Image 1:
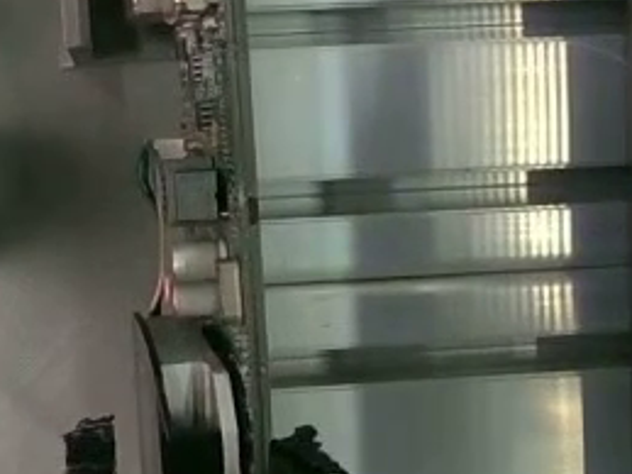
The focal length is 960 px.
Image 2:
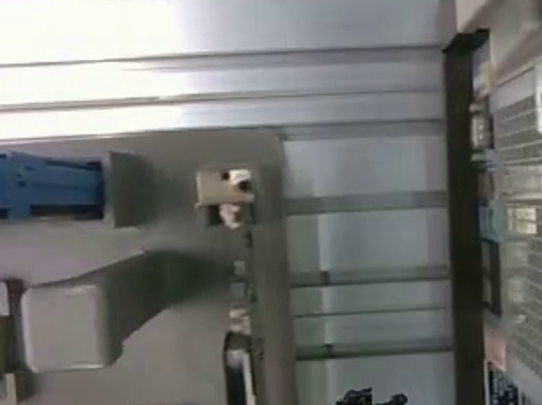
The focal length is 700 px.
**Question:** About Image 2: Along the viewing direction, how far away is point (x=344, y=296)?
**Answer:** 37.7 centimeters

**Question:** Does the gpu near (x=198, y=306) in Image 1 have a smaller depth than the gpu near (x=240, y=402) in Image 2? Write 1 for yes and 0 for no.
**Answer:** 1

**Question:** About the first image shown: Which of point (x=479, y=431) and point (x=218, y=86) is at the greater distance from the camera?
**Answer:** point (x=479, y=431)

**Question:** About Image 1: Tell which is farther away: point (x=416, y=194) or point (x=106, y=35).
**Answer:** point (x=416, y=194)

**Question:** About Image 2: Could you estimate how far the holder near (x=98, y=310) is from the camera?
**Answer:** 23.5 centimeters

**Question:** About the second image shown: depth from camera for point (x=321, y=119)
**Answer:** 37.5 centimeters

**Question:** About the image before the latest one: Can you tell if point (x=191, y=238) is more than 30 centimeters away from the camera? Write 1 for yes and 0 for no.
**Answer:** 0

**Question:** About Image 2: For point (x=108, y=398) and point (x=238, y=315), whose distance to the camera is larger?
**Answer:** point (x=108, y=398)

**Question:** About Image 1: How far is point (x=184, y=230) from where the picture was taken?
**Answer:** 14.7 centimeters

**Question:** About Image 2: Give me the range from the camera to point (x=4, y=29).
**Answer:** 38.8 centimeters

